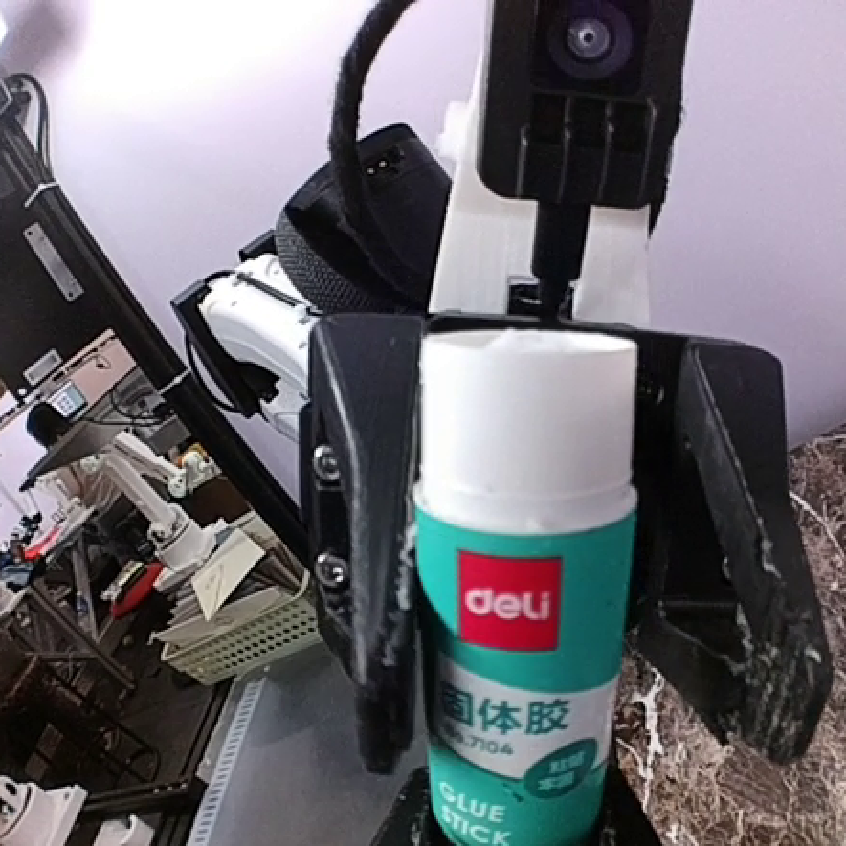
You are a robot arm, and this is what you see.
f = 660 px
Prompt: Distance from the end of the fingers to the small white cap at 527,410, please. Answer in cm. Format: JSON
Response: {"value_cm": 6.7}

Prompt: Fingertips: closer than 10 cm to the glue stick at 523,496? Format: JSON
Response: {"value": true}

